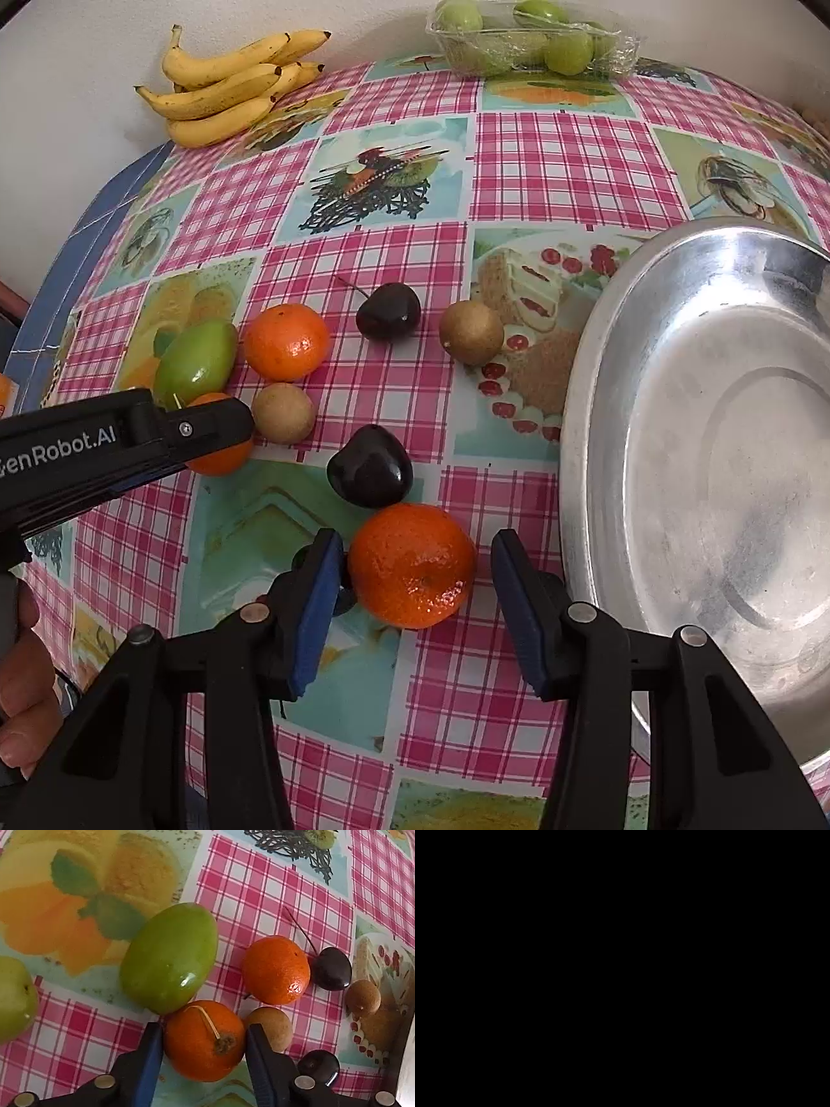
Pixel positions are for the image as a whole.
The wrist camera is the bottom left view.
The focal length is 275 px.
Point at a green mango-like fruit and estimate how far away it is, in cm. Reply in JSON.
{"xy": [169, 958], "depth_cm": 10.8}
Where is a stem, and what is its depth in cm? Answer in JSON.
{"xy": [209, 1020], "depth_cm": 11.3}
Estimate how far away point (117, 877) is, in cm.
13.9
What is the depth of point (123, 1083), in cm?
7.9
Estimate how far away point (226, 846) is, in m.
0.165
